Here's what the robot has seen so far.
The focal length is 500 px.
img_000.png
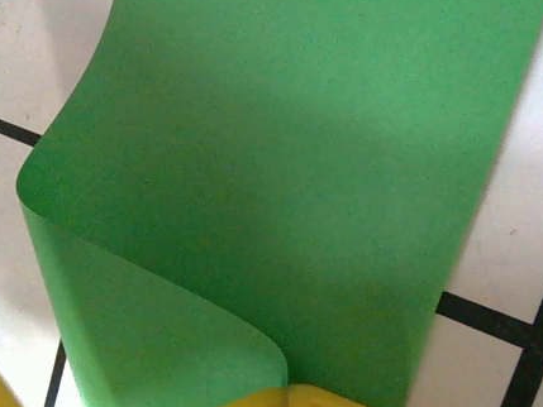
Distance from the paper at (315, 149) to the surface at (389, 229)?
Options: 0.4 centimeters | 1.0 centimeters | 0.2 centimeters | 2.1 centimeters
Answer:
2.1 centimeters
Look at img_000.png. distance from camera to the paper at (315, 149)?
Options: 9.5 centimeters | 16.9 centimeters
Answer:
9.5 centimeters
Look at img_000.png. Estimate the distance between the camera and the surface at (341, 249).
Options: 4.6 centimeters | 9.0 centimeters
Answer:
9.0 centimeters
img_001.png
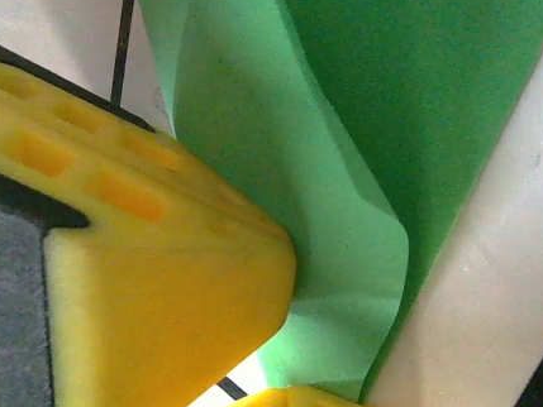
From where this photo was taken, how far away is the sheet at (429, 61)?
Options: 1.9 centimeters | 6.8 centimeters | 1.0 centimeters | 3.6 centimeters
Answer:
6.8 centimeters
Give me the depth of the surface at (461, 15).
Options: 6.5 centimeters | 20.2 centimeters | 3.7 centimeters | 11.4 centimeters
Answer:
6.5 centimeters
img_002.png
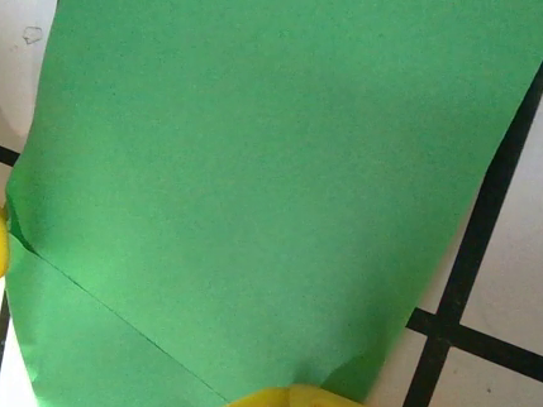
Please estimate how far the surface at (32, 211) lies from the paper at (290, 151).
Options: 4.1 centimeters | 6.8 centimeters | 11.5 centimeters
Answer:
6.8 centimeters
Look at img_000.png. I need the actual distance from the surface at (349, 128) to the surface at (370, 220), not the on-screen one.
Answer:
1.7 centimeters
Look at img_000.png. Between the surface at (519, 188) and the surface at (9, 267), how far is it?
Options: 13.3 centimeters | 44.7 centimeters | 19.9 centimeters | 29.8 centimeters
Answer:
13.3 centimeters
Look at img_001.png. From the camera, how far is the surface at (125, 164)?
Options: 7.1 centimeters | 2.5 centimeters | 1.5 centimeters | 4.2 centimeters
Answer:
7.1 centimeters
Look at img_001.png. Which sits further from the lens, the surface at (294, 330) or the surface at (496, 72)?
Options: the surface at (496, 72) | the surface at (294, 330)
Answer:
the surface at (294, 330)
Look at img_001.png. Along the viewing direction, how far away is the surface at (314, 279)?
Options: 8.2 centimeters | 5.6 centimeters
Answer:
8.2 centimeters
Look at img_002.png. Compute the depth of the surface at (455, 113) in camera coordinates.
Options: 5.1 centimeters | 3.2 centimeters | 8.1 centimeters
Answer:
8.1 centimeters
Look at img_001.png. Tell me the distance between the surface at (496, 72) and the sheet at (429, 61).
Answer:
0.9 centimeters
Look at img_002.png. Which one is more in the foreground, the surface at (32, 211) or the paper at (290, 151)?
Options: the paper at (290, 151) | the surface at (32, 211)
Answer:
the paper at (290, 151)
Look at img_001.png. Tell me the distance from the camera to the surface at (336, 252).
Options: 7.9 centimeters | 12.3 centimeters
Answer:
7.9 centimeters
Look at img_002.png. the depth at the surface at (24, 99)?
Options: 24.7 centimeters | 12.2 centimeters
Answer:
12.2 centimeters
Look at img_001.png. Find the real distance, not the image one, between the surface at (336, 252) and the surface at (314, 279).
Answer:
0.7 centimeters
